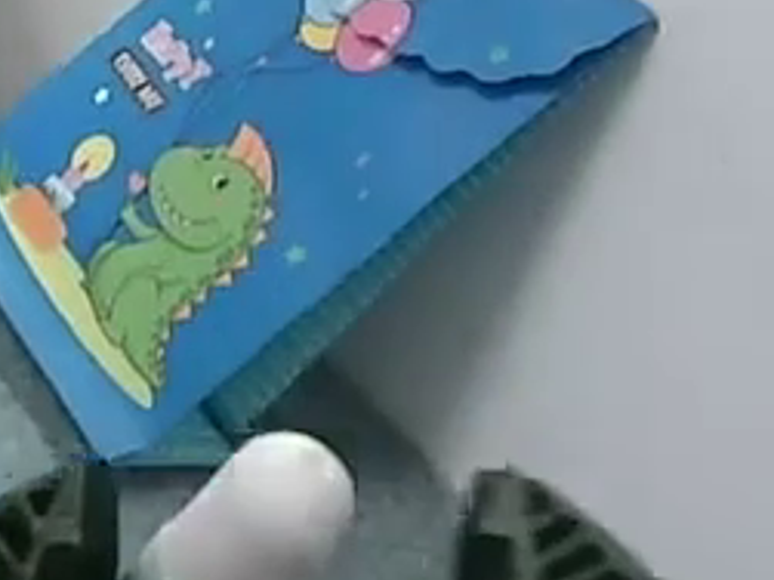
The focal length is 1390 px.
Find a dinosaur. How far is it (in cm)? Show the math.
Position in the image: (186, 248)
Edges: (111, 338), (258, 133)
Span in pixels = √((258 − 111)² + (338 − 133)²) = 252 px
True span ≈ 9.7 cm
Depth = focal length × true span / span in pixels = 1390 × 9.7 / 252 = 53.5 cm
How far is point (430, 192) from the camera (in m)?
0.492
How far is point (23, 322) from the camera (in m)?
0.554
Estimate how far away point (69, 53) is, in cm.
76.7
